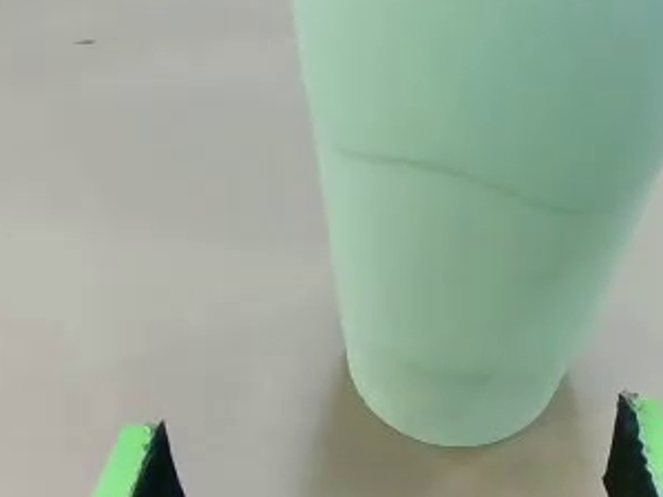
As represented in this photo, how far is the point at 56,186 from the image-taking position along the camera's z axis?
283 mm

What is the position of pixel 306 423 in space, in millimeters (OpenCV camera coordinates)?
(-7, 49, 223)

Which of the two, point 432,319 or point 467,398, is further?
point 467,398

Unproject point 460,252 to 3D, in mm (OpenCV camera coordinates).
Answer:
(24, 1, 145)

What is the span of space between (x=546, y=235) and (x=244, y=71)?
0.695 ft

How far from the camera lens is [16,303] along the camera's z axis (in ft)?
0.81

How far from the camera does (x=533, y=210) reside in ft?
0.44

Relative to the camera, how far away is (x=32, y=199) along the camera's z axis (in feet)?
0.92

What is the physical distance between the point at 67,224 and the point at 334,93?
16.7 centimetres

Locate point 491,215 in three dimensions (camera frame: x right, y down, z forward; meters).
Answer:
(0.027, -0.005, 0.135)

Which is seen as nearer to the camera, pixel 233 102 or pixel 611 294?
pixel 611 294

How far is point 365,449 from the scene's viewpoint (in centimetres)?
21.7

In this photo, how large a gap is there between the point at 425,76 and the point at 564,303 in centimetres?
7.1

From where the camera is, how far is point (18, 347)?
0.779ft

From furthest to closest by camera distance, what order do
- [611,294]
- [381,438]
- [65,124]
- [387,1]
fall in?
[65,124] > [611,294] > [381,438] > [387,1]

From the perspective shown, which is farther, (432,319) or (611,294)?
(611,294)

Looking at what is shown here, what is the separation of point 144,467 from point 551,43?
0.305 ft

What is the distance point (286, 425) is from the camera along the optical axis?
22.2 cm

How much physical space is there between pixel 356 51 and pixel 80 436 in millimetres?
151

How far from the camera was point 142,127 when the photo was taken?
0.997 ft

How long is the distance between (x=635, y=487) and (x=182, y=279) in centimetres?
16.6

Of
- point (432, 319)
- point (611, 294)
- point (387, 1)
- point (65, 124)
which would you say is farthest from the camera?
point (65, 124)

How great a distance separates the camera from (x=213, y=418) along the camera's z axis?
0.22m
